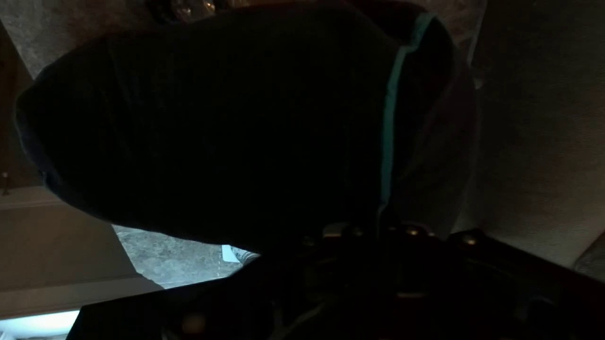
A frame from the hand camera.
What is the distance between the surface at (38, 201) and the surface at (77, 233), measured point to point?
22.4 cm

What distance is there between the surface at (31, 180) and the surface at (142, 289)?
60.2 cm

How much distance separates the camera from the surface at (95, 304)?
51.2 cm

